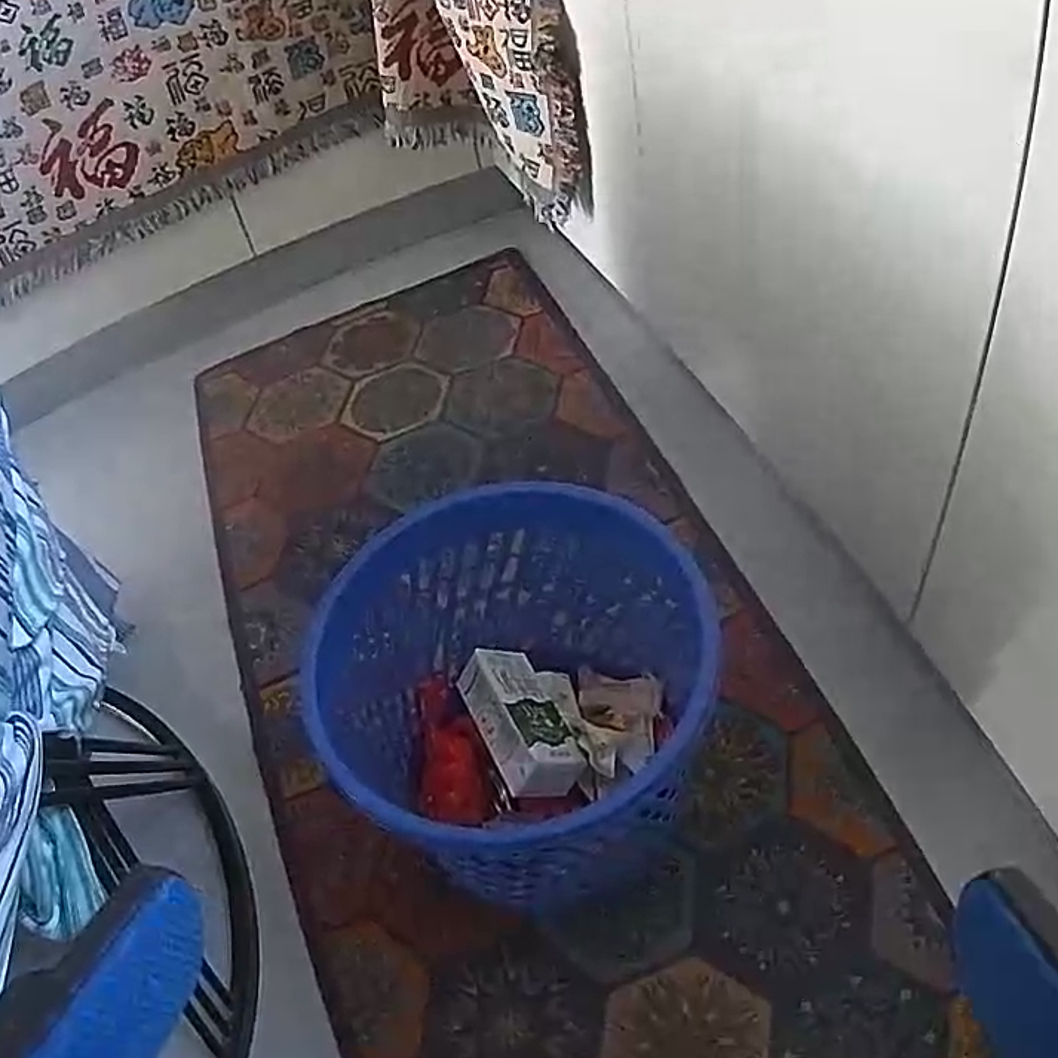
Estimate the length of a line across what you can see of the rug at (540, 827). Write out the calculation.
Real size: about 47.7 cm
Edge pixels: (301, 922), (831, 712)
Size in the image = sqrt((831 - 301)^2 + (922 - 712)^2) = 570 px
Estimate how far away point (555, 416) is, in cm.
98.8
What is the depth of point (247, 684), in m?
0.833
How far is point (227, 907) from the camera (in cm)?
69.5
